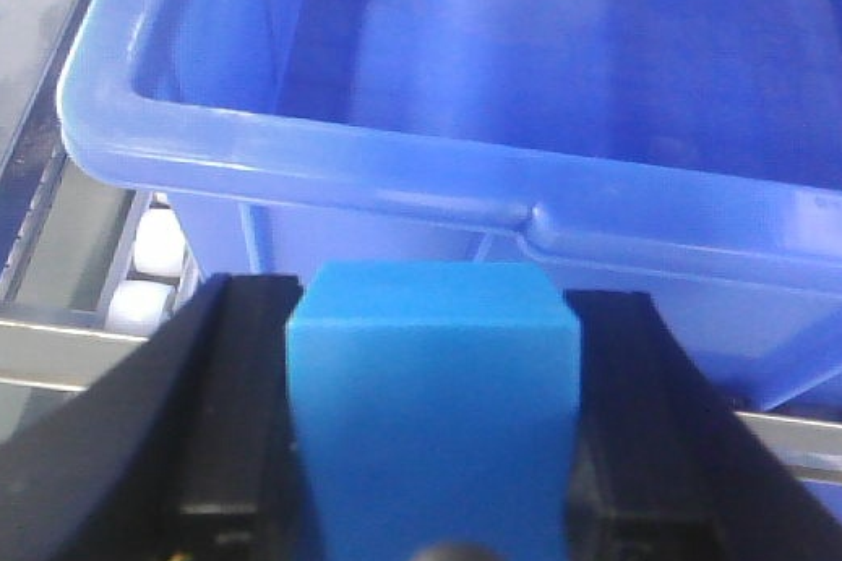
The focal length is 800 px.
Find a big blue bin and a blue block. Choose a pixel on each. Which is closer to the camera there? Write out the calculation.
Big blue bin: at (395, 164), depth ≈ 18.9 cm
Blue block: at (430, 415), depth ≈ 9.4 cm
Depths: 9.4 < 18.9
Answer: blue block
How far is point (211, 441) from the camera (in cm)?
8.7
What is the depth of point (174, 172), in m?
0.19
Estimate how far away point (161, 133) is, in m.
0.19
